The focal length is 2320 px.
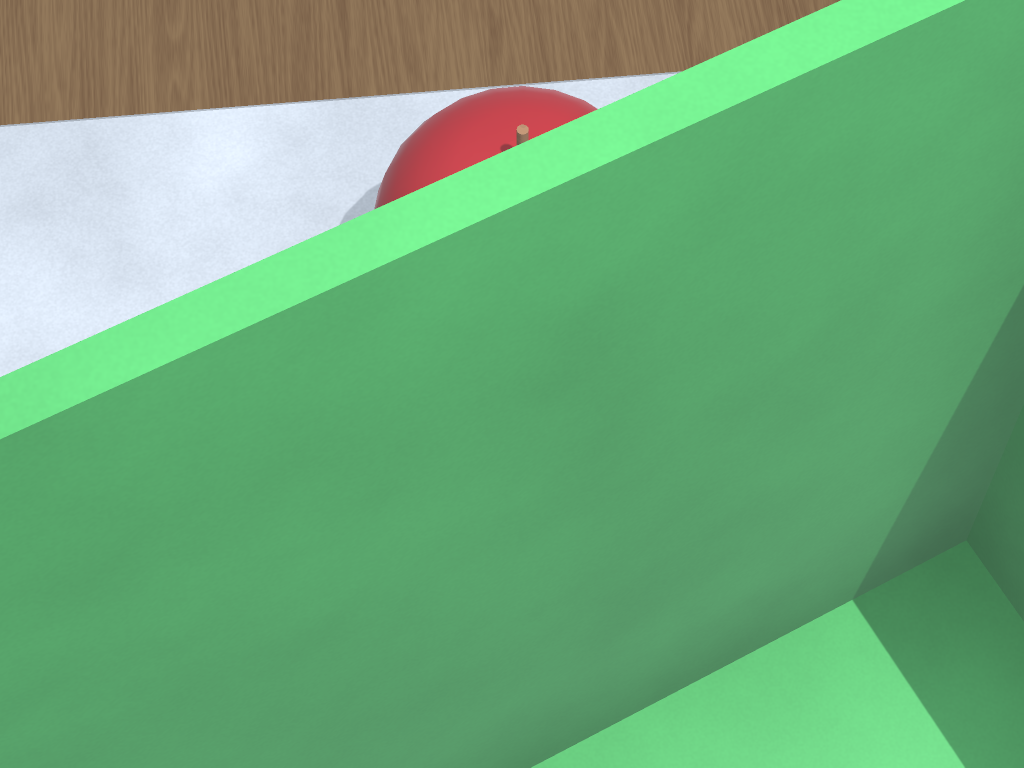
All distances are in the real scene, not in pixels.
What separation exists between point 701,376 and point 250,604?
0.079 meters

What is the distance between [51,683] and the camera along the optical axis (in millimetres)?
336

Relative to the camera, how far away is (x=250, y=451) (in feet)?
1.015

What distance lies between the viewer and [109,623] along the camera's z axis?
33.0 centimetres

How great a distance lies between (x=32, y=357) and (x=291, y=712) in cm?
17.1

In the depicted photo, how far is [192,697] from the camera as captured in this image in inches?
14.39

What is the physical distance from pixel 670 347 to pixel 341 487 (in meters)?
0.056

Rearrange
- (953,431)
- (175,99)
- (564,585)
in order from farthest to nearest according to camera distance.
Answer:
1. (175,99)
2. (953,431)
3. (564,585)

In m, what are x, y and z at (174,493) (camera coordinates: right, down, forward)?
(-0.045, 0.015, 0.308)

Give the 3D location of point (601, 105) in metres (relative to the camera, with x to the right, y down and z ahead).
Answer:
(0.022, -0.068, 0.569)

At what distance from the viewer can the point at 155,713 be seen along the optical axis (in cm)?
36.3

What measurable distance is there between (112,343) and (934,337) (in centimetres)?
17.1

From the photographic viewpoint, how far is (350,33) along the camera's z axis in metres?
1.435

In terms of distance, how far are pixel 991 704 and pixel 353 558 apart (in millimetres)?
191

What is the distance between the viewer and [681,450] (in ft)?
1.264

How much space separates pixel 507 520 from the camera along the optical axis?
37.2cm

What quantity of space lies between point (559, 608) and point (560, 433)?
6.9cm

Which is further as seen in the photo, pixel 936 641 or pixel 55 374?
pixel 936 641

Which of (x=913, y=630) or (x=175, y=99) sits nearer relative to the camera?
(x=913, y=630)

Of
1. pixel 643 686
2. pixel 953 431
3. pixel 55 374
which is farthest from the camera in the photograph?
pixel 643 686

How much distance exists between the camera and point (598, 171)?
11.65 inches

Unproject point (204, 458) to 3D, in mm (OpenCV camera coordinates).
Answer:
(-40, 10, 305)
